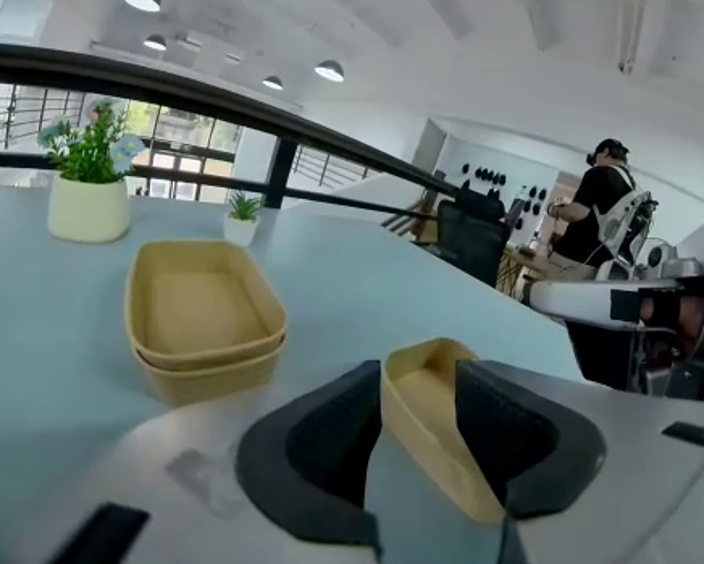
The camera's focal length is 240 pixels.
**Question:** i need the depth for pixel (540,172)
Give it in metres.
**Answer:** Around 3.517 m

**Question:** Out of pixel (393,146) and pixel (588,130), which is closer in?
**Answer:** Pixel (588,130)

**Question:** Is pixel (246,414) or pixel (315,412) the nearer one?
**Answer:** Pixel (315,412)

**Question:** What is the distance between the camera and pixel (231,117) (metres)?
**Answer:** Around 0.550 m

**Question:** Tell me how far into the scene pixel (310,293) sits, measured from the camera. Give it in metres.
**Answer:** Around 0.359 m

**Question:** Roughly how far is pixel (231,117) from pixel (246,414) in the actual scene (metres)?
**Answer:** Around 0.678 m

